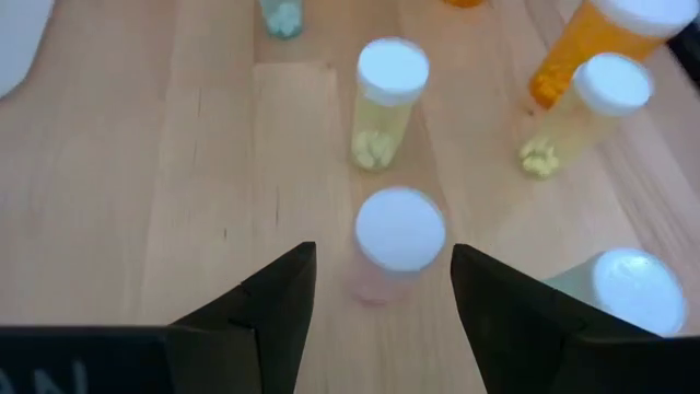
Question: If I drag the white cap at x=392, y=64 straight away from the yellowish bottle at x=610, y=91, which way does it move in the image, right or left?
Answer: left

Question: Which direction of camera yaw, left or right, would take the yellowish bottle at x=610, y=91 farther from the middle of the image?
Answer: left

